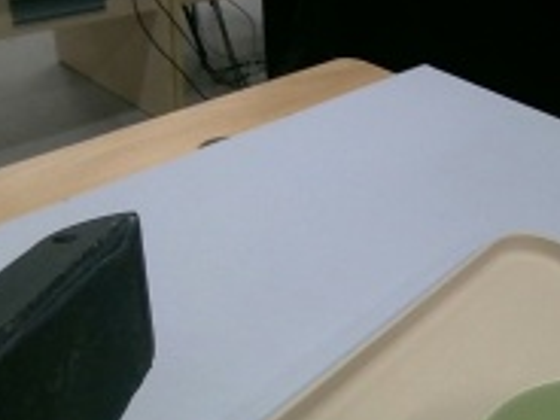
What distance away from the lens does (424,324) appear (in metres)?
0.356

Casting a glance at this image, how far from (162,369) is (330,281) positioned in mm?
109

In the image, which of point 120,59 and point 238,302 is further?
point 120,59

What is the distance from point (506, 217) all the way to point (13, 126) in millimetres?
1525

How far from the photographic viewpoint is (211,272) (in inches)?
15.50

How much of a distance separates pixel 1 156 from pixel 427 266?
1.410 metres

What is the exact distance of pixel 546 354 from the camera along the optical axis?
340 mm

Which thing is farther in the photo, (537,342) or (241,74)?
(241,74)

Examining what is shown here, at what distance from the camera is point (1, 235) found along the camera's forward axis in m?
0.415

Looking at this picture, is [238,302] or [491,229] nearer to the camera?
[238,302]

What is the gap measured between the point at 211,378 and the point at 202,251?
0.331 ft

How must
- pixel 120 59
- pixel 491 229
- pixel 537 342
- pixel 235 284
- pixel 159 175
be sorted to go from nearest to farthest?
pixel 537 342
pixel 235 284
pixel 491 229
pixel 159 175
pixel 120 59

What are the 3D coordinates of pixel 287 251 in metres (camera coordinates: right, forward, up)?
(0.006, 0.412, -0.025)

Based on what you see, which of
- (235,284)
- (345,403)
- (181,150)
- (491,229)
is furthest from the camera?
(181,150)

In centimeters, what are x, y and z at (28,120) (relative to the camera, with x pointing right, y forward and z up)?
(-61.4, 175.3, 22.5)

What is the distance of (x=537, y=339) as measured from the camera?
0.350 m

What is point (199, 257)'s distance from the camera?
0.404m

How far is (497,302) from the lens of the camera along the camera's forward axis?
0.372 meters

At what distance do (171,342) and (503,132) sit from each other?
0.356 metres

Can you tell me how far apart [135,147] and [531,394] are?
1.268ft

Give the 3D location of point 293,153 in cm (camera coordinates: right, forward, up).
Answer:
(1.2, 51.3, 4.3)

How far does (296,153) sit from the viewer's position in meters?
0.513

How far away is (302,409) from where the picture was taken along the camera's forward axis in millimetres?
301
